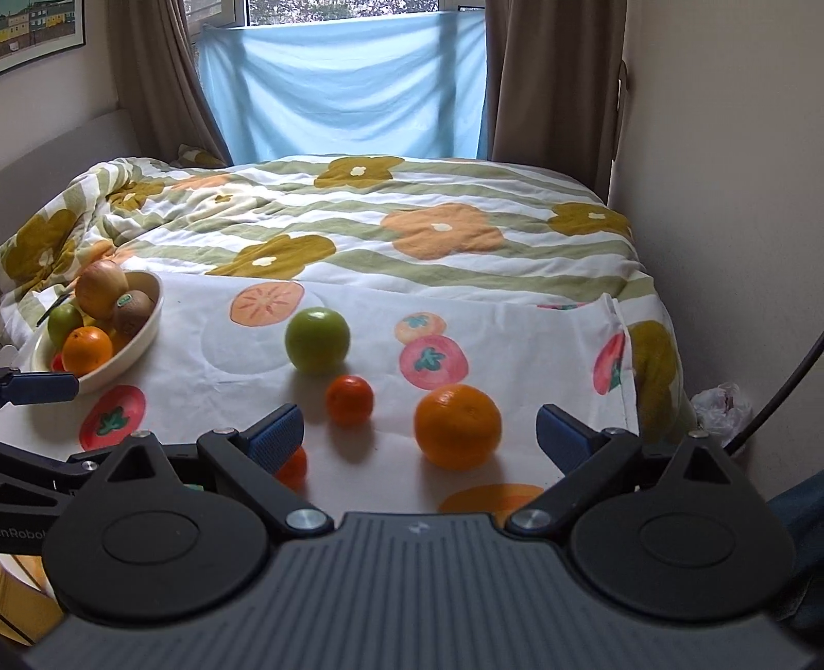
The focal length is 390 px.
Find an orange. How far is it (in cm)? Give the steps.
Position in the image: (456, 417)
Opposite edges: (414, 427), (501, 427)
Apparent span = 501 − 414 = 87 px
True span ≈ 5.6 cm
Depth = focal length × true span ÷ apparent span = 390 × 5.6 ÷ 87 = 25.1 cm
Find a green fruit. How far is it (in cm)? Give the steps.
Position in the image: (315, 331)
Opposite edges: (317, 307), (317, 373)
Apparent span = 373 − 307 = 66 px
True span ≈ 5.2 cm
Depth = focal length × true span ÷ apparent span = 390 × 5.2 ÷ 66 = 30.7 cm
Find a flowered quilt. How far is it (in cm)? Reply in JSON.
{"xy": [462, 229], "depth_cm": 87.8}
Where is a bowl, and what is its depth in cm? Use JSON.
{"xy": [147, 282], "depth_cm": 37.3}
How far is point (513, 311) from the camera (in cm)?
37.3
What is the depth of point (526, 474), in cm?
23.8
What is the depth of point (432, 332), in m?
0.35
